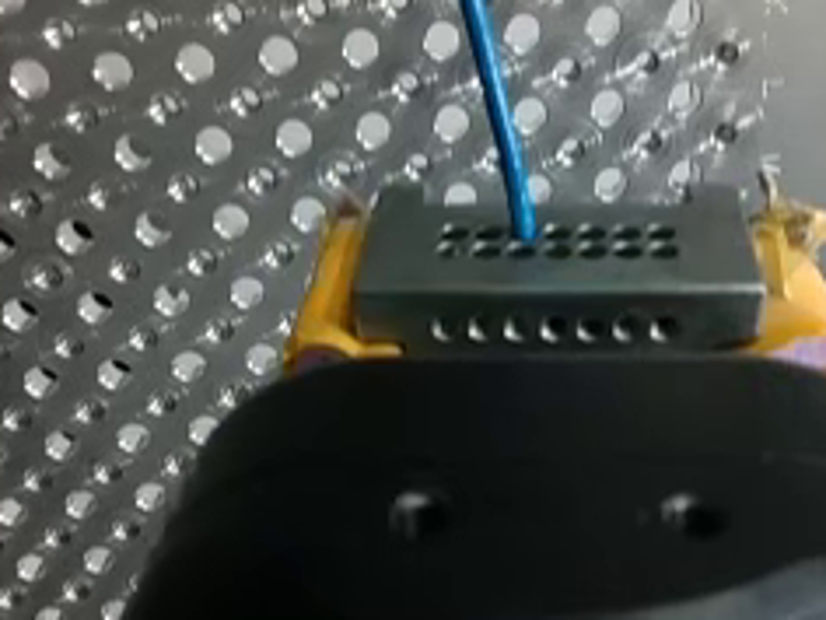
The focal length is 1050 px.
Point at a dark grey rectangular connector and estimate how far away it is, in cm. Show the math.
Pixel: (638, 278)
Edge pixels: (358, 272), (757, 267)
Apparent span = √((757 − 358)² + (272 − 267)²) = 399 px
True span ≈ 4.7 cm
Distance = focal length × true span / apparent span = 1050 × 4.7 / 399 = 12.4 cm
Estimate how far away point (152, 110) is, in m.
0.263
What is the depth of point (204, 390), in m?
0.298
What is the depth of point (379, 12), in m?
0.257
